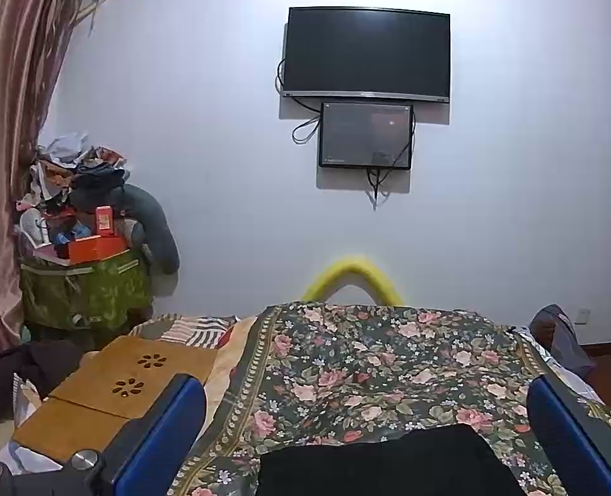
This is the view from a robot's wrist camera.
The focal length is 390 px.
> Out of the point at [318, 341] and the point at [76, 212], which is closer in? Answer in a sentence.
In the depth comparison of the point at [318, 341] and the point at [76, 212], the closer one is the point at [318, 341].
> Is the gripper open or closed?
The gripper is open, with its two fingers wide apart.
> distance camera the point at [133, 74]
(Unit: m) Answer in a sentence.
The distance from the camera to the point at [133, 74] is 1.72 meters.
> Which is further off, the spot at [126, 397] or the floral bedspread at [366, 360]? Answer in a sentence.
In terms of distance to the camera, between the spot at [126, 397] and the floral bedspread at [366, 360] the larger belongs to the floral bedspread.
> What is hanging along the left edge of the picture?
A pinkish-brown curtain is hanging there.
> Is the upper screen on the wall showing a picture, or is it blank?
The upper screen is blank and dark.
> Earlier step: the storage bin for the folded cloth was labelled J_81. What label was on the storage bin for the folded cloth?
J_81
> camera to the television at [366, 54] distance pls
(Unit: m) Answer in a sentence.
In camera coordinates, the television at [366, 54] has a depth of 1.52 meters.
